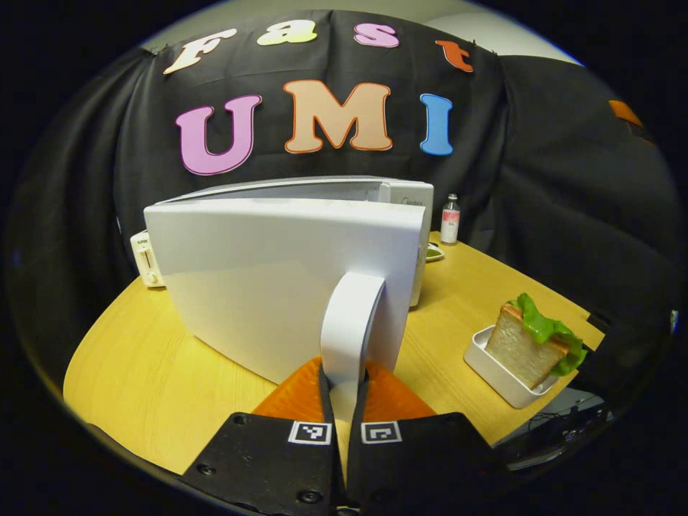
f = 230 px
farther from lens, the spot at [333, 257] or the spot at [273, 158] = The spot at [273, 158].
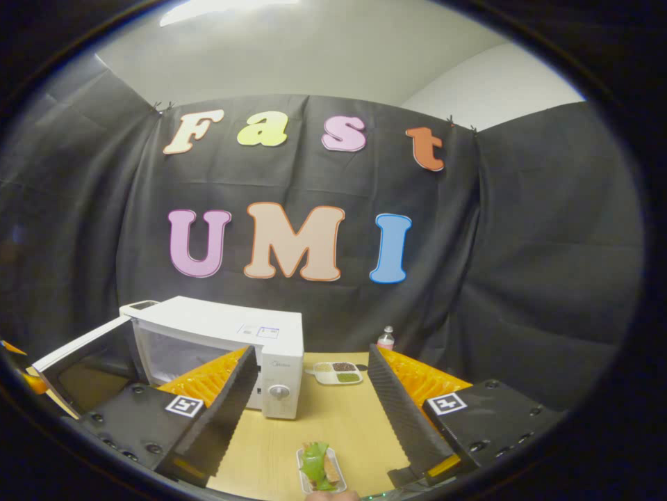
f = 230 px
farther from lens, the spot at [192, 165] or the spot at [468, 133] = The spot at [468, 133].
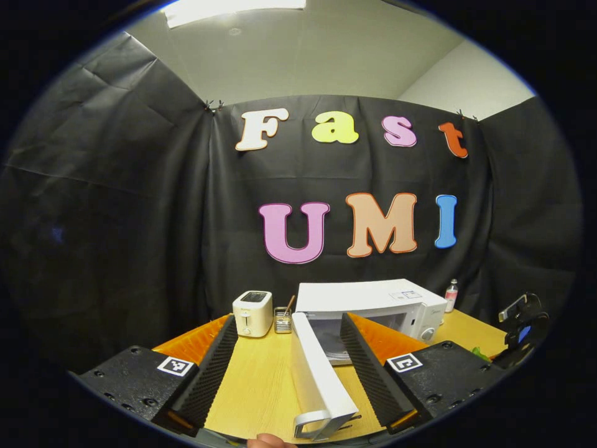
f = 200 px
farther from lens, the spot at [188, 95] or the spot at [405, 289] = The spot at [188, 95].
